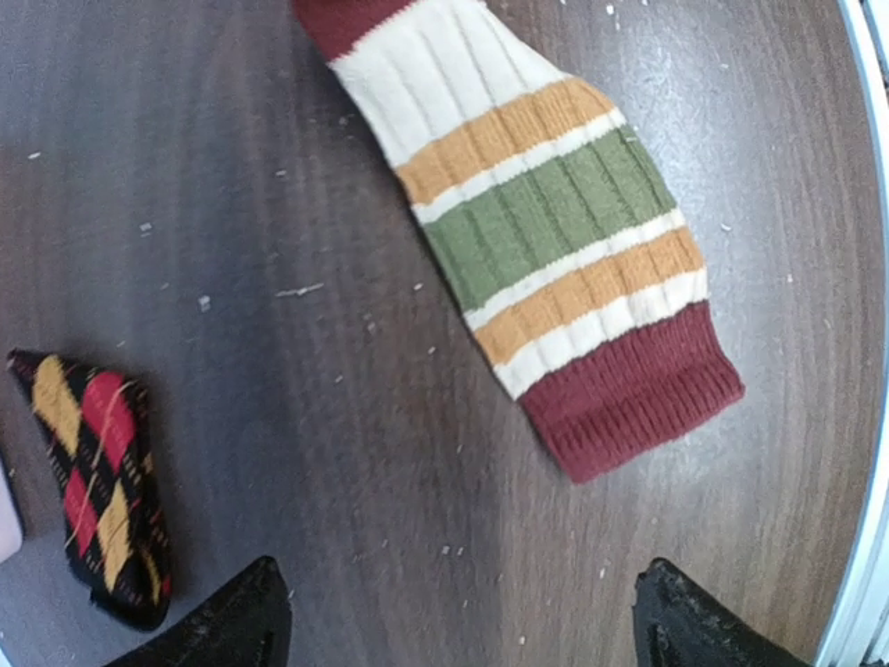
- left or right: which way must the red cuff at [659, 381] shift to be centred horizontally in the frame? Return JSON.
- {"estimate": "left"}
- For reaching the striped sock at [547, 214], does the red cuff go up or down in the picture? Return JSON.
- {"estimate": "up"}
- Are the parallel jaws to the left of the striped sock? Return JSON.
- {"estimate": true}
